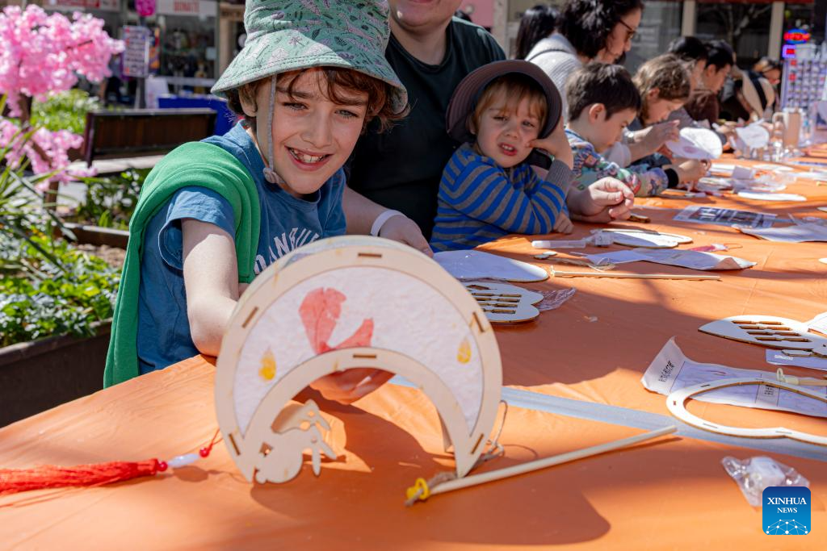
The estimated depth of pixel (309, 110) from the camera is 1.57 m.
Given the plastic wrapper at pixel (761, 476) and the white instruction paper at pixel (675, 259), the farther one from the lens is the white instruction paper.
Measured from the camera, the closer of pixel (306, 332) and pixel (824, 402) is pixel (306, 332).
